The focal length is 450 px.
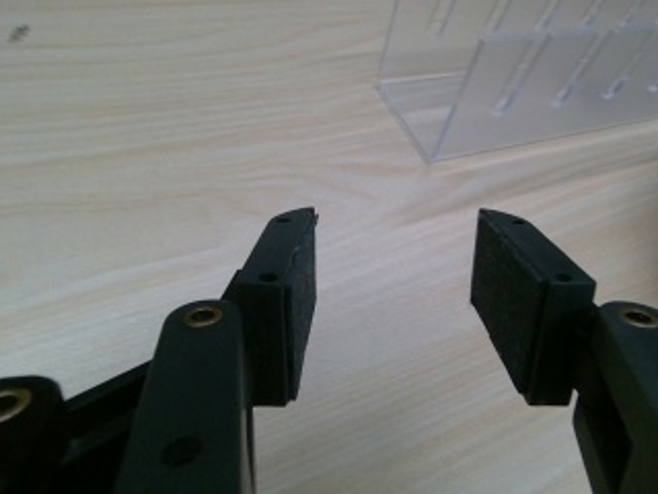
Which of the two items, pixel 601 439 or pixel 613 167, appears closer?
pixel 601 439

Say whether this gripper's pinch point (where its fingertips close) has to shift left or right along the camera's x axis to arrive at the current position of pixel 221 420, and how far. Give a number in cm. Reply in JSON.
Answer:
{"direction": "left", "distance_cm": 2.7}

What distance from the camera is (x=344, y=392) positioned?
154mm

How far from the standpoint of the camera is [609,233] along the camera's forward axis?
8.31 inches

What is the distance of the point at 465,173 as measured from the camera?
0.22m

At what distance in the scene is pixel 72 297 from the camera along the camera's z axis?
162 millimetres

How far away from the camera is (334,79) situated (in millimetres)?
250

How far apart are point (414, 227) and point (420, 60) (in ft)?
0.36

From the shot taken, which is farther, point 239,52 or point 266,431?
point 239,52

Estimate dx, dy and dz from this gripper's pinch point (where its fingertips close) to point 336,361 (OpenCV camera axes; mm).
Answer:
(-11, 45, 53)

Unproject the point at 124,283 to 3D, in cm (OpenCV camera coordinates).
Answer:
(-7.3, 1.3, 16.7)

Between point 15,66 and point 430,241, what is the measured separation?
0.689 ft

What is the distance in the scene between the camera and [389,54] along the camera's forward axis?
0.781 feet

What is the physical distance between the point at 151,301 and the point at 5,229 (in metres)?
0.06

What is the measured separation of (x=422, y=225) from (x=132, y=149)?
13.2 centimetres

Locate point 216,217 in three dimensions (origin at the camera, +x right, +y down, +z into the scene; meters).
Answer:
(-0.045, -0.012, 0.188)

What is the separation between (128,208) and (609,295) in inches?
8.24

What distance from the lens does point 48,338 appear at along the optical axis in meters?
0.15

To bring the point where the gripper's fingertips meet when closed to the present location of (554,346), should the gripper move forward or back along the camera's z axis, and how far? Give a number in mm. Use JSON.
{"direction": "back", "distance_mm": 29}

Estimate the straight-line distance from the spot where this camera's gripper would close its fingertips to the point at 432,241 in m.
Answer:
0.09

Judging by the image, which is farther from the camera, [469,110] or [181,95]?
[181,95]

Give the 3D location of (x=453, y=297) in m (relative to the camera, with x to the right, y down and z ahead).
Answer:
(0.051, 0.021, 0.180)

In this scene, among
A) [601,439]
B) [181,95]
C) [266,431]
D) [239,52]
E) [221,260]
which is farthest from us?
[239,52]

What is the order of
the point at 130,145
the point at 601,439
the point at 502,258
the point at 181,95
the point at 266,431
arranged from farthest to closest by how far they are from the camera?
the point at 181,95 > the point at 130,145 > the point at 266,431 > the point at 502,258 > the point at 601,439

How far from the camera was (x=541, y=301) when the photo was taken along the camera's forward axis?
2.98 inches

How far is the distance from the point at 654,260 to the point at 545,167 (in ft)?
0.23

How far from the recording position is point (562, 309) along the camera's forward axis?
0.247 ft
